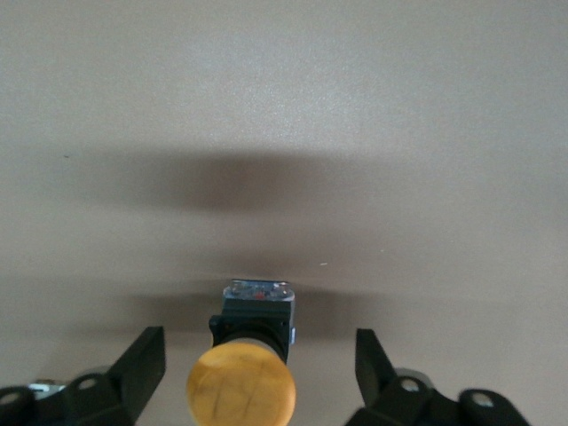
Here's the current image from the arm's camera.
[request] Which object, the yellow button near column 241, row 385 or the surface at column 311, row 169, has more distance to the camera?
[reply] surface at column 311, row 169
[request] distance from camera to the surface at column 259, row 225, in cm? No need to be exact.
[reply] 19
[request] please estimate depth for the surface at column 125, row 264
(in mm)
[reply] 189
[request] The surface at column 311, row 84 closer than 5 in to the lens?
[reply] nope
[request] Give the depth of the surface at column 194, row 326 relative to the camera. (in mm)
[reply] 197
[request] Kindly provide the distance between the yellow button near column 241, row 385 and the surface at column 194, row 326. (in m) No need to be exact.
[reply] 0.09
